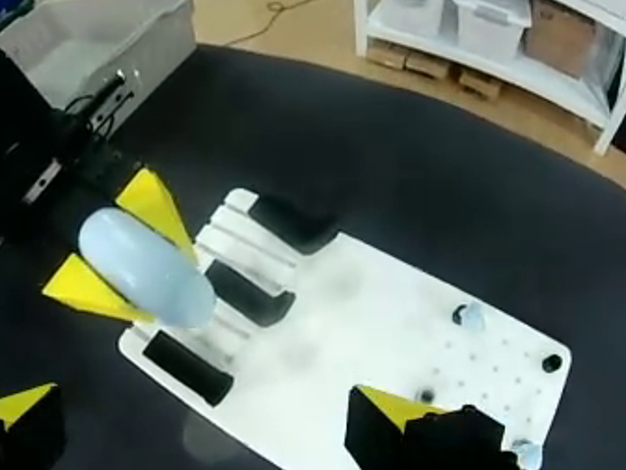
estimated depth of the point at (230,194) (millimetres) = 310
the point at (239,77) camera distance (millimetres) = 404
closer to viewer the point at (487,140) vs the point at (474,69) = point at (487,140)
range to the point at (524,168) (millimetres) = 326
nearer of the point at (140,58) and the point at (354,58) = point at (140,58)
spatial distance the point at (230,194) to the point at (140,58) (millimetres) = 202
